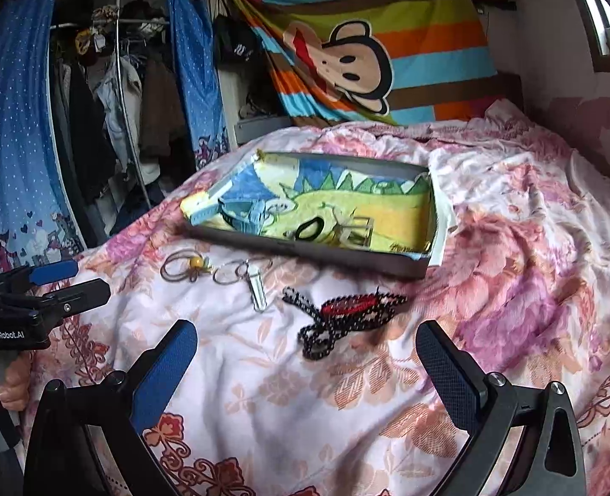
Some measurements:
[request] How much distance separates the camera from the surface at [503, 341]? Answer in m.
[reply] Approximately 0.166 metres
[request] Which of the surface at [260, 133] and the surface at [86, 282] is at the greater distance from the camera?
[reply] The surface at [260, 133]
[request] How much is the distance from the surface at [503, 341] to the surface at [275, 456]? Answer in m.
[reply] Approximately 0.199 metres
[request] The surface at [275, 456] nearer to the lens than the surface at [482, 118]? Yes or no?
[reply] Yes
[request] what is distance of the surface at [163, 125] to the camera
Answer in m.
[reply] Approximately 0.946 metres
[request] Estimate the real-world distance between the surface at [163, 125] and the surface at [86, 282]. Answer in m.
[reply] Approximately 1.108 metres
[request] Find the depth of the surface at [228, 37]. Answer in m.
[reply] Approximately 1.064 metres
